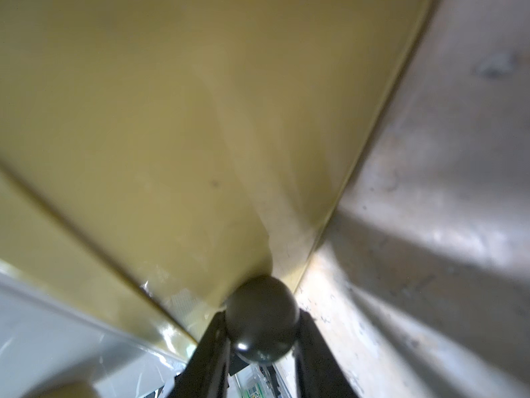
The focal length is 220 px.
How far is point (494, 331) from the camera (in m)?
0.047
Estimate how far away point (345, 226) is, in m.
0.081
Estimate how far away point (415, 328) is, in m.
0.066
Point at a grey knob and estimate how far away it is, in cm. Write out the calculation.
Location: (261, 311)
Opposite edges: (228, 334), (297, 306)
Apparent size = √((297 - 228)² + (334 - 306)²) = 74 px
Physical size ≈ 2.6 cm
Distance = focal length · physical size / apparent size = 220 · 2.6 / 74 = 7.7 cm
